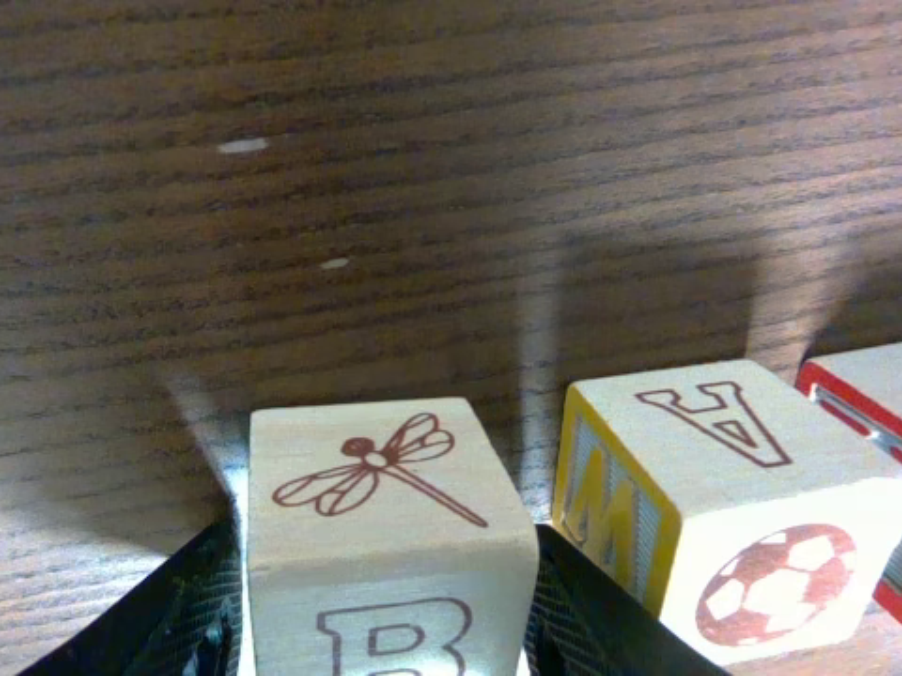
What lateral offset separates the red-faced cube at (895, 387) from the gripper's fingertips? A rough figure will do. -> 8 cm right
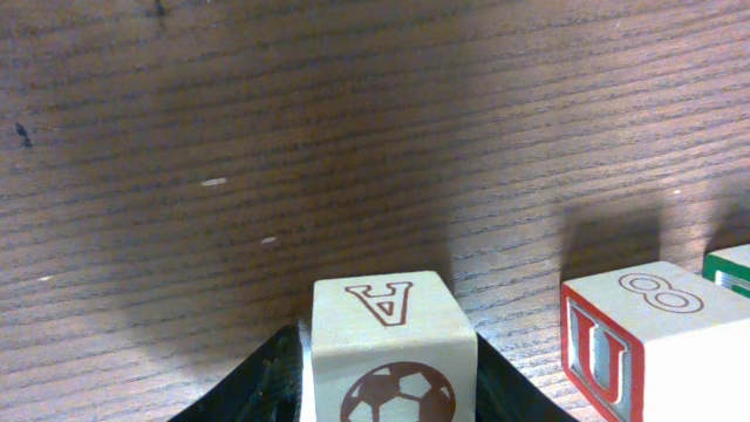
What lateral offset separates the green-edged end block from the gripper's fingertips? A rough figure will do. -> 9 cm right
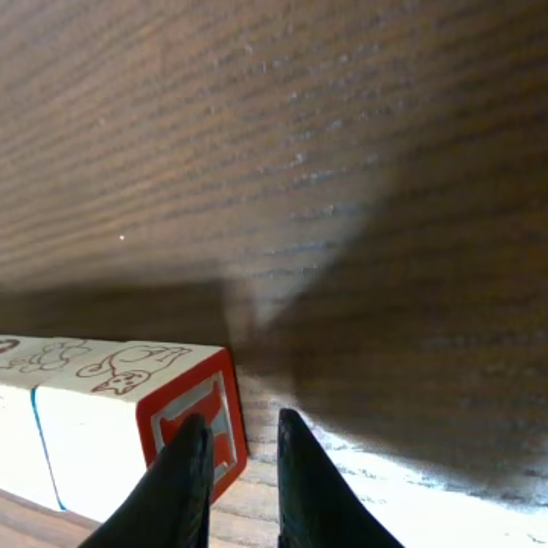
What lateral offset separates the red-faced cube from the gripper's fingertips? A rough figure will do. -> 2 cm left
